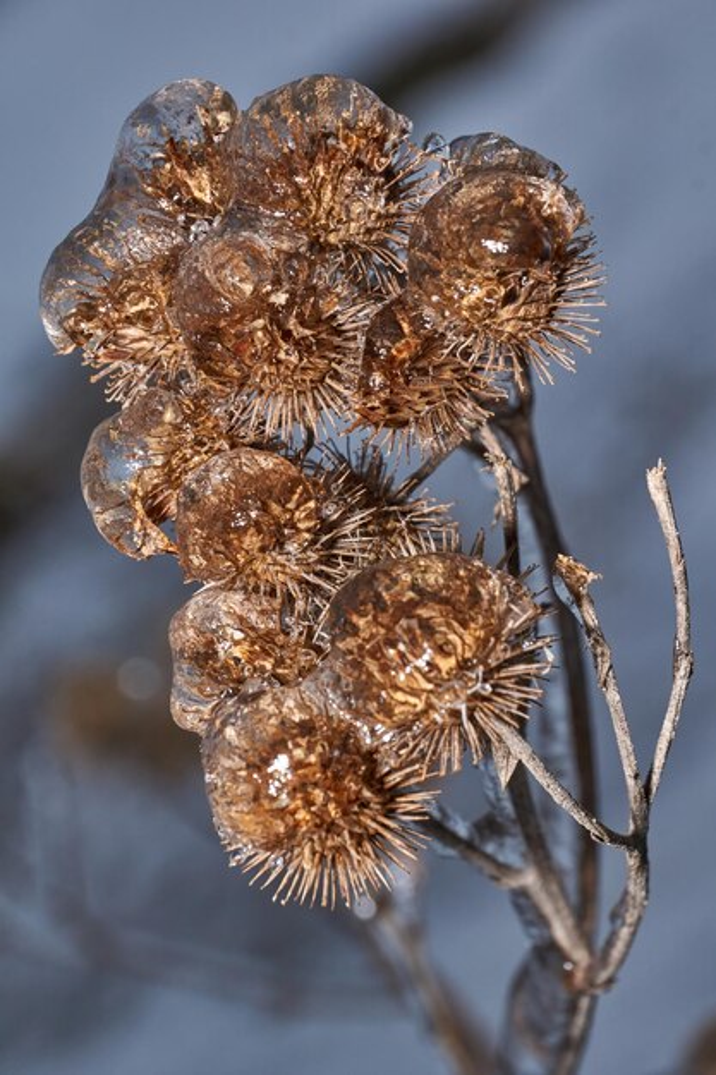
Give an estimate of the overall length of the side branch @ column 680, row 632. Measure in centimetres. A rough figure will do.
4 centimetres

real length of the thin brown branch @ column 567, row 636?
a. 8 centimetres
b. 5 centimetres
a.

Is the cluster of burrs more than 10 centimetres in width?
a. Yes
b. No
b.

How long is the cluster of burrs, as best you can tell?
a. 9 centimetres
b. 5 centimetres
a.

